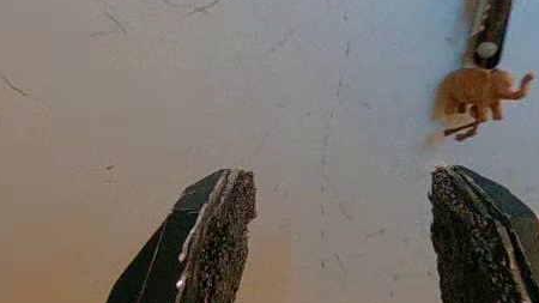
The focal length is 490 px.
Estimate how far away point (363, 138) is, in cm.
17.7
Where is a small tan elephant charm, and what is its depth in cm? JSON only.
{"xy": [471, 90], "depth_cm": 16.3}
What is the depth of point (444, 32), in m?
0.166
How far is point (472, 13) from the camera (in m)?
0.165
